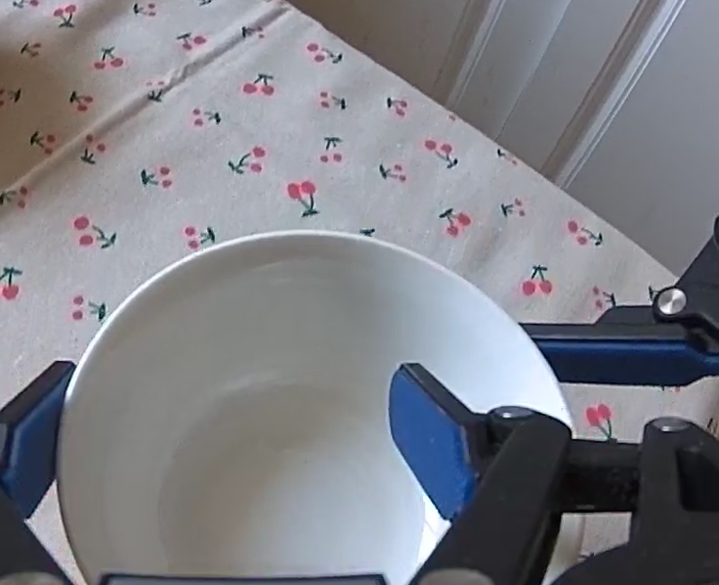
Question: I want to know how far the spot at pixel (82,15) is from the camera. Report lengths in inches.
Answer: about 12.7 in

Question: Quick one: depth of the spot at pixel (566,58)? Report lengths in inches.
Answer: about 27.6 in

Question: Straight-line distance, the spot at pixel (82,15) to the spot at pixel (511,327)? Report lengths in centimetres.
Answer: about 27.1 cm

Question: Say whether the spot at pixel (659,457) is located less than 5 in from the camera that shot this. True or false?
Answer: true

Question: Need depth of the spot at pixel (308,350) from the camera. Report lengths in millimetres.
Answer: about 171 mm

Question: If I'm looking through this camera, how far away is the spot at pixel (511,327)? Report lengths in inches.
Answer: about 6.7 in

